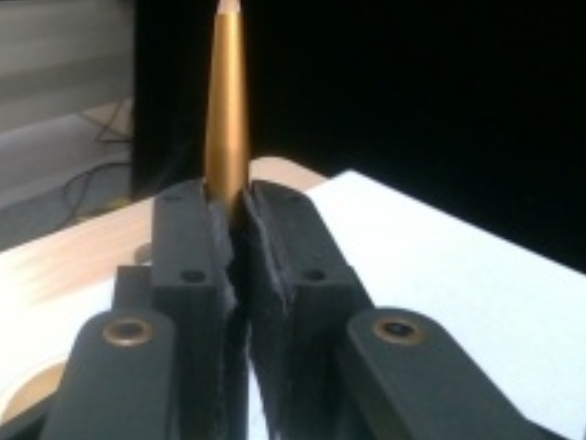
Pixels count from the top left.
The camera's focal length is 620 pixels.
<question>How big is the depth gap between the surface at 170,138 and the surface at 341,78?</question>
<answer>approx. 0.20 m</answer>
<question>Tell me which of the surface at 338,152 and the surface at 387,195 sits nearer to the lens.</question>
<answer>the surface at 387,195</answer>
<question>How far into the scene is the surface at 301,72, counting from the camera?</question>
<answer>approx. 1.41 m</answer>
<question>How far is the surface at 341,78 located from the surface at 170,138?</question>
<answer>approx. 0.47 m</answer>
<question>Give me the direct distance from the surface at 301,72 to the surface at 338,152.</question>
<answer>approx. 0.20 m</answer>
